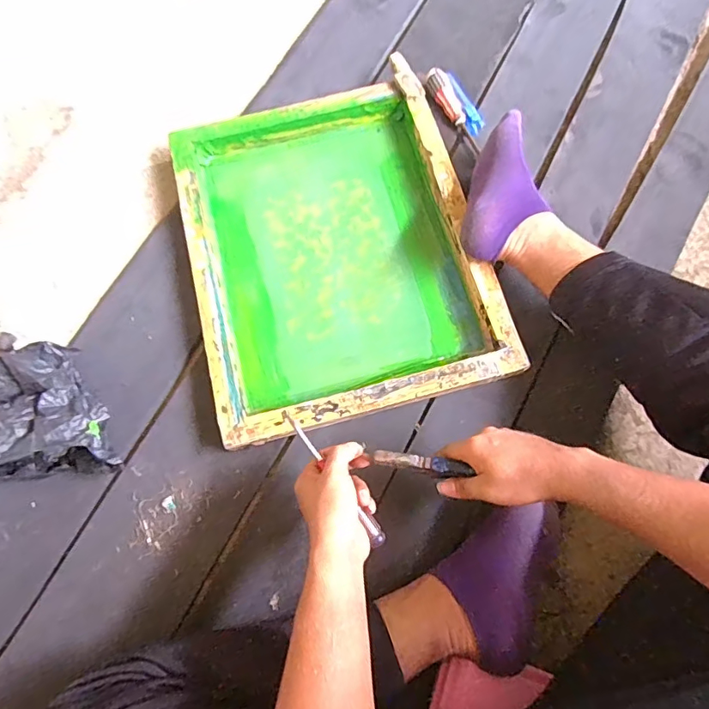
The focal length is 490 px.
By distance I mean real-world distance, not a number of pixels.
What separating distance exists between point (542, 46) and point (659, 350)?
607 millimetres

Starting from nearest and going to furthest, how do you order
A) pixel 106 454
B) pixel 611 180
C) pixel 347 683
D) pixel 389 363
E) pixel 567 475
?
1. pixel 347 683
2. pixel 567 475
3. pixel 106 454
4. pixel 389 363
5. pixel 611 180

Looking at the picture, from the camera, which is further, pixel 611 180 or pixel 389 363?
pixel 611 180

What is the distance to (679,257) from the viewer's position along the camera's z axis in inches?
28.31

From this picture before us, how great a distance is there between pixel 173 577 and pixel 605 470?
0.506m

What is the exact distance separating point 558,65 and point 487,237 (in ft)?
1.411

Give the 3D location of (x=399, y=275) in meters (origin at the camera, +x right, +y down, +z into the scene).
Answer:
(0.067, -0.118, 0.724)

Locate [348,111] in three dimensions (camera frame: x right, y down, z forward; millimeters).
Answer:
(-10, -388, 774)

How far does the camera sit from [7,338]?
705mm

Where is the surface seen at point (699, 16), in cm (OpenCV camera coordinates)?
(59.3, -58.2, 83.7)

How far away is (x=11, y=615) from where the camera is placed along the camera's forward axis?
590 millimetres

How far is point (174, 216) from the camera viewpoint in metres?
0.743

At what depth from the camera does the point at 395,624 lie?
1.748ft

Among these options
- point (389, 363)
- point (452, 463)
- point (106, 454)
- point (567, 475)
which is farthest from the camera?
point (389, 363)

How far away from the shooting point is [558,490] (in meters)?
0.446

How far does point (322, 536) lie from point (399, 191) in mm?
529

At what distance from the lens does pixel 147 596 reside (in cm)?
59.1

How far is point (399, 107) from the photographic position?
30.55 inches

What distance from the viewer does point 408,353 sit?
687 mm

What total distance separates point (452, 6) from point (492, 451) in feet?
2.670

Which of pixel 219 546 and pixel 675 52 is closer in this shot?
pixel 219 546

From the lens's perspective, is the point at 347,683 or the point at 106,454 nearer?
the point at 347,683

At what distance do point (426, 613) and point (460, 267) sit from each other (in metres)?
0.453
